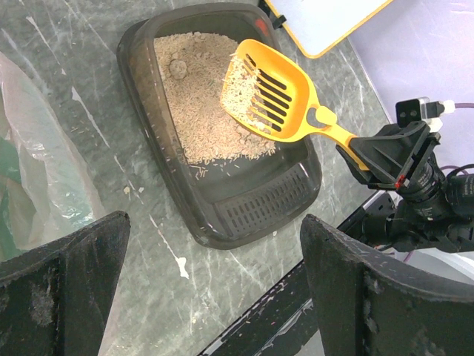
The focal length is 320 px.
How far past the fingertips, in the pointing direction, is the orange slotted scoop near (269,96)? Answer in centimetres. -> 24.0 cm
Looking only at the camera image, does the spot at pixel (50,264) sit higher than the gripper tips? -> no
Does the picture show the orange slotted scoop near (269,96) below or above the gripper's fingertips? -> above
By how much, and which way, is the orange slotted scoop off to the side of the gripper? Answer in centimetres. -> 5.6 cm to the right
